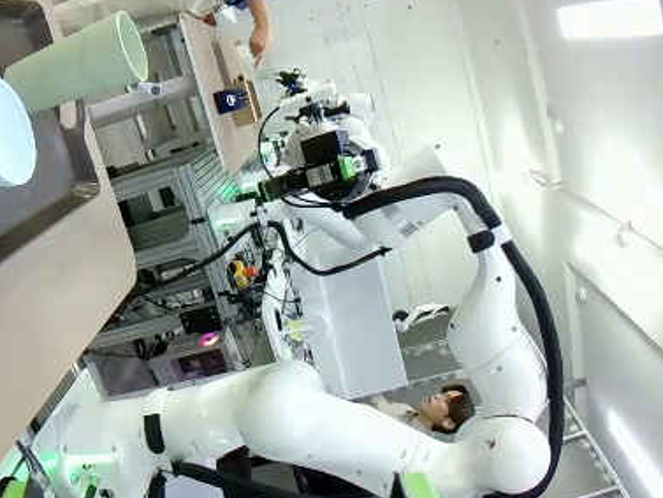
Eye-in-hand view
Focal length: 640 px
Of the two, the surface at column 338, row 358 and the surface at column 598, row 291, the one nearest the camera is the surface at column 338, row 358.
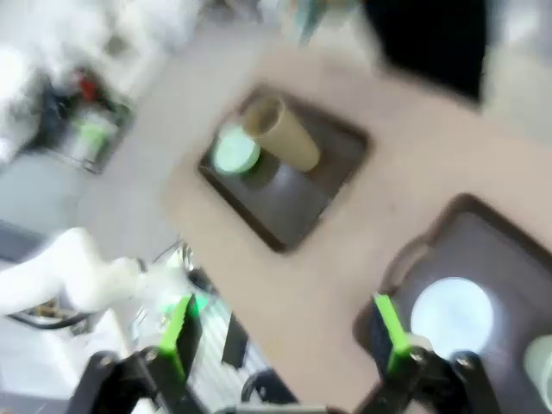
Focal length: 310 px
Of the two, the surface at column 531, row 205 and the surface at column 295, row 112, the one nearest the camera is the surface at column 531, row 205.
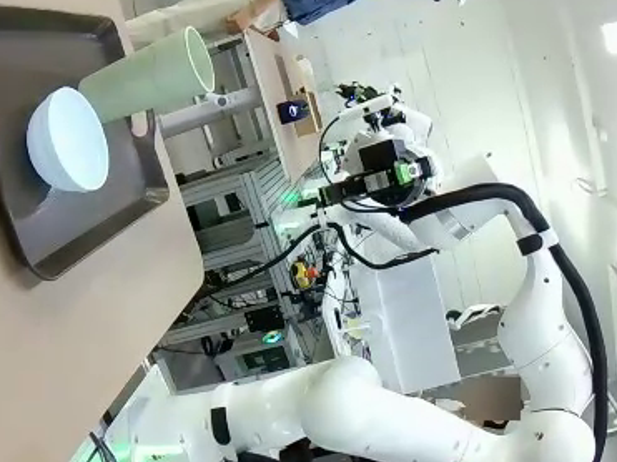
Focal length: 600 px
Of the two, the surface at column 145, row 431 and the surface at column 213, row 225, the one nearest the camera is the surface at column 145, row 431.
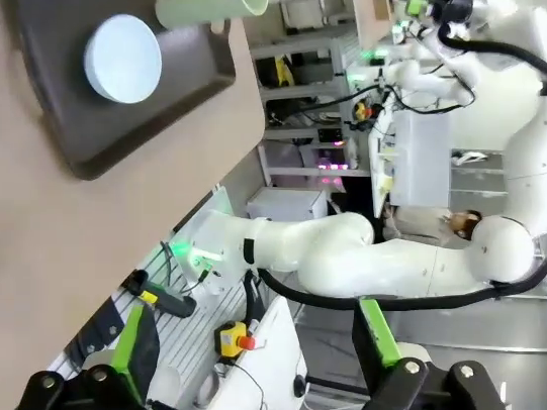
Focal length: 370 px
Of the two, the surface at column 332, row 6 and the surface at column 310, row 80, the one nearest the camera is the surface at column 310, row 80.
